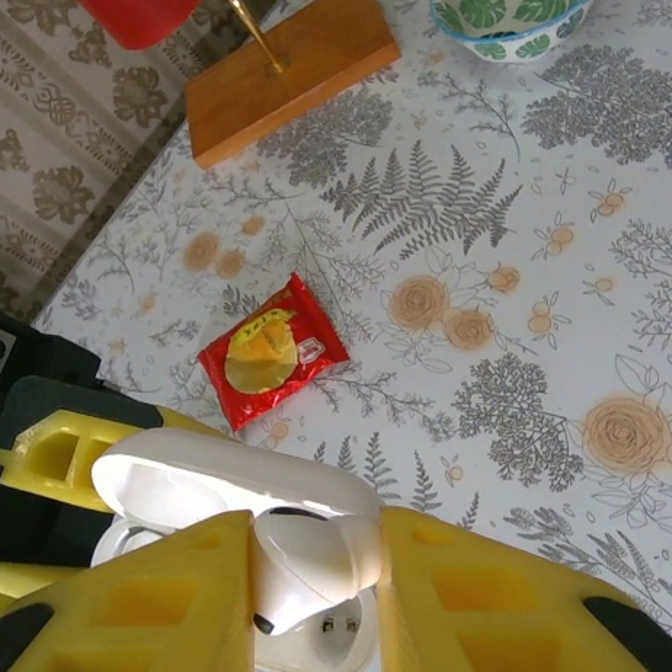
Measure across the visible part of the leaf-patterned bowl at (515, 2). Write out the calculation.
Real size ≈ 10.2 cm
Opposite edges: (434, 18), (584, 18)
Size in the image = 584 − 434 = 150 px
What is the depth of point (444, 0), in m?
0.426
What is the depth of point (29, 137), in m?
0.585
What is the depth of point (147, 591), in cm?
7.1
